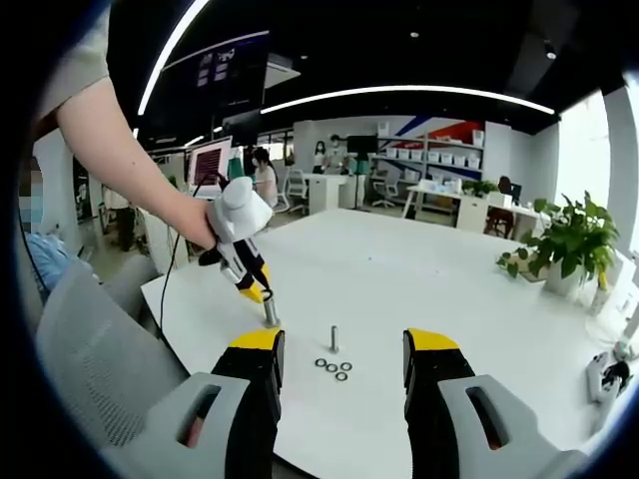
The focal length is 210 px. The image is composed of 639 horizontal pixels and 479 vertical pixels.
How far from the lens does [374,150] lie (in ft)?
13.221

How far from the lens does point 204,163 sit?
787mm

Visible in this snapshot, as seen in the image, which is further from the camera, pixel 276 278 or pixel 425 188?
pixel 425 188

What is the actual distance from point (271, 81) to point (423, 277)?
144.95 inches

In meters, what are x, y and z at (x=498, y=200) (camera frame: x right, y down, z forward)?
(2.273, -0.523, 2.283)

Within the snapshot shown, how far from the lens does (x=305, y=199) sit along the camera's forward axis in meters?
4.064

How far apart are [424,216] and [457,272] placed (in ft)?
13.330

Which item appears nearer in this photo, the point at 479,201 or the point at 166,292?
the point at 166,292

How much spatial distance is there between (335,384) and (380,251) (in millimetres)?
534

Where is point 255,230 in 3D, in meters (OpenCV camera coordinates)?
(-0.106, -0.010, 0.260)

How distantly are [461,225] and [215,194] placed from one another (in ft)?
9.456

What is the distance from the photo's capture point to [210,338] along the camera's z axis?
0.320 meters

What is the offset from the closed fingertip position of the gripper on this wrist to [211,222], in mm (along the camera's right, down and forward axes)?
(-180, -76, 119)

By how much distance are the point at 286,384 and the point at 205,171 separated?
90.9 cm

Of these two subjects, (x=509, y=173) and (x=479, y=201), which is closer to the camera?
(x=479, y=201)

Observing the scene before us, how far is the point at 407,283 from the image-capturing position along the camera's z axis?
1.769 ft

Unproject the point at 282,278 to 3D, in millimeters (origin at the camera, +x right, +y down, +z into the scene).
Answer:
(-148, 113, 552)

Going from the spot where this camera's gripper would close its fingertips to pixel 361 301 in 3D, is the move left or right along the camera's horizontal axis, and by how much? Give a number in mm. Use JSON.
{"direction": "right", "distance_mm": 47}

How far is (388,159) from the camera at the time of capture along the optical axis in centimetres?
527.1

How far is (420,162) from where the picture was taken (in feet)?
15.796

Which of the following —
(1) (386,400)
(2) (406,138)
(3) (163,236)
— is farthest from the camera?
(2) (406,138)

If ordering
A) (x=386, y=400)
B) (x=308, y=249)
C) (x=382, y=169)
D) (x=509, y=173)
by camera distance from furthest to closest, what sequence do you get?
(x=382, y=169), (x=509, y=173), (x=308, y=249), (x=386, y=400)

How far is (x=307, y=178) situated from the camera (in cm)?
386.9

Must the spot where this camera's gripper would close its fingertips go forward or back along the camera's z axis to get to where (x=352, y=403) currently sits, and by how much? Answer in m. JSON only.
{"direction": "forward", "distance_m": 0.102}

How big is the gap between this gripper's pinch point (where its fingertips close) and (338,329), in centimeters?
28.4

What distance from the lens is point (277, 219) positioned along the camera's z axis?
3.769 metres

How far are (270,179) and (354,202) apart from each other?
2.212 metres
